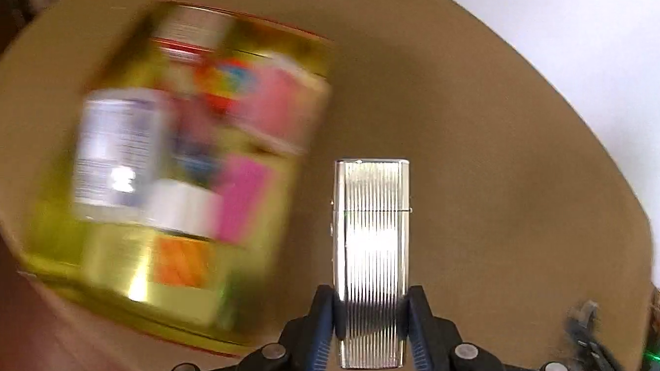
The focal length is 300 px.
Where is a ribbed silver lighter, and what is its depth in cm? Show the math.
Pixel: (372, 189)
Edge pixels: (333, 264), (408, 264)
Span in the image = 408 - 333 = 75 px
Real span ~ 2.7 cm
Depth = focal length * real span / span in the image = 300 * 2.7 / 75 = 10.8 cm
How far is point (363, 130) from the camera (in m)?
0.266
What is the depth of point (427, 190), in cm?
27.4
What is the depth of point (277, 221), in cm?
21.6
